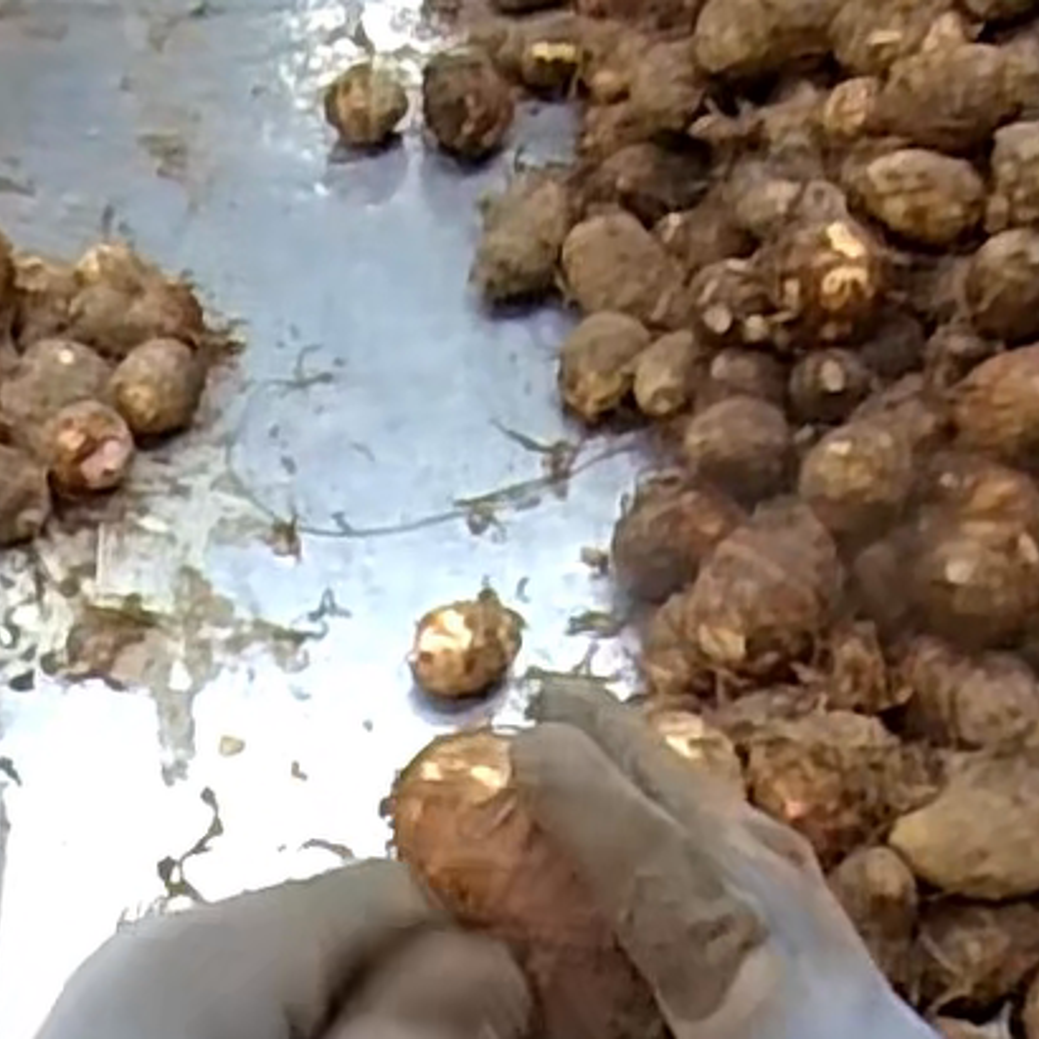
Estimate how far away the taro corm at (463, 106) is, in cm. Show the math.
Edge pixels: (469, 48), (469, 163)
Physical size ≈ 5.9 cm
Size in the image = 163 - 48 = 115 px
Focal length ≈ 1550 px
Distance = focal length * physical size / size in the image = 1550 * 5.9 / 115 = 79.5 cm
